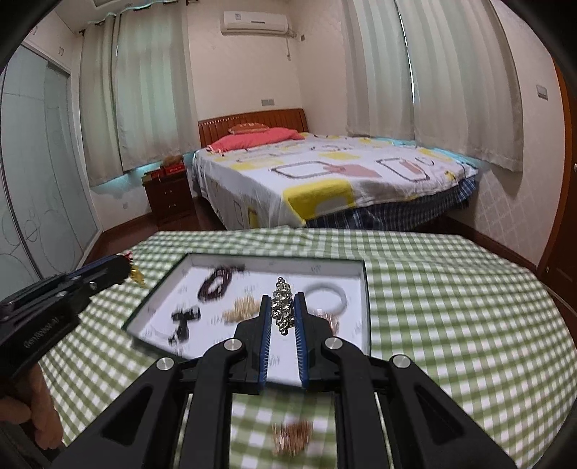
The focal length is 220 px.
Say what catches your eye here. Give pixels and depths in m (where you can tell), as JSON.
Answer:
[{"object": "green checked tablecloth", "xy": [451, 307], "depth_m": 0.253}, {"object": "shallow white tray", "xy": [363, 303]}, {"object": "bed", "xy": [325, 177], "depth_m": 0.644}]

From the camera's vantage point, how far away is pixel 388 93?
131.4 centimetres

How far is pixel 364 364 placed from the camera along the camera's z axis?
61 mm

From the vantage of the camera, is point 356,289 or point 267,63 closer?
point 356,289

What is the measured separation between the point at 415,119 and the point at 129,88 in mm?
2687

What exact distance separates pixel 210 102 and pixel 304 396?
2.698 m

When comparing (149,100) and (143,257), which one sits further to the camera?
(149,100)

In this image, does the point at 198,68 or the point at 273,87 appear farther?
the point at 273,87

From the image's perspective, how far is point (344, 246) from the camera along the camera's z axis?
1.523 feet

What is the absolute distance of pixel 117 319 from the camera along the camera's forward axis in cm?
30.2

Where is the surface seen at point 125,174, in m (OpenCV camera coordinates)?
(-1.665, -0.777, 1.823)

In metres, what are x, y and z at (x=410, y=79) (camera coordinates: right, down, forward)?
(0.987, -1.290, 1.109)

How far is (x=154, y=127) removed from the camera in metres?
1.788

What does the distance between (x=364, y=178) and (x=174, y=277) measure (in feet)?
1.983

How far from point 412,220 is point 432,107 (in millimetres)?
1041

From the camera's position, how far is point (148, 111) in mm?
1664

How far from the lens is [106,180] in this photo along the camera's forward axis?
5.629 feet

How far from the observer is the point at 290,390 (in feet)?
0.653
